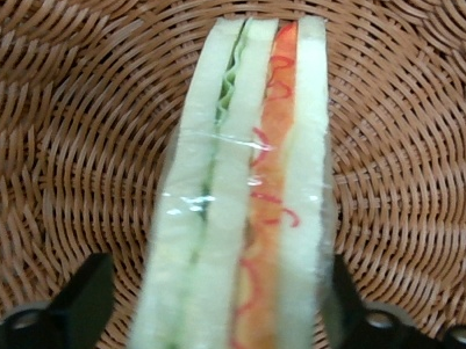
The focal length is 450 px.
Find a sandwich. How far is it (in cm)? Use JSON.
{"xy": [244, 224], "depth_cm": 13.4}
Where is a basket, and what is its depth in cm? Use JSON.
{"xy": [19, 132], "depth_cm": 20.4}
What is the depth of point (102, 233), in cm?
22.2
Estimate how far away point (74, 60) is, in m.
0.206
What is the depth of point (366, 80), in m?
0.204
